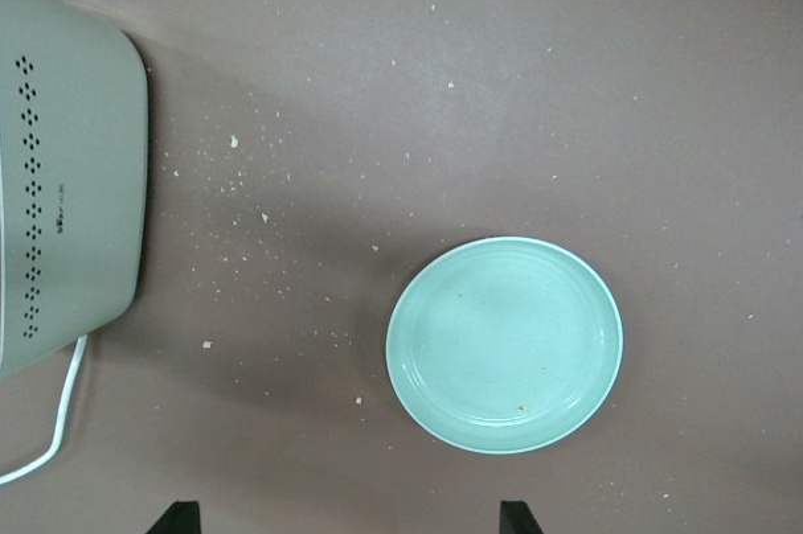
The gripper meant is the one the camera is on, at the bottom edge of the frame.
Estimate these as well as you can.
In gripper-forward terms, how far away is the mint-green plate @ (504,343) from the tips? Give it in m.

0.296 m.

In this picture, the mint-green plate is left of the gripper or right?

Right.

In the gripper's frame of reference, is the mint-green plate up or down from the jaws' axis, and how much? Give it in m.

0.015 m up.

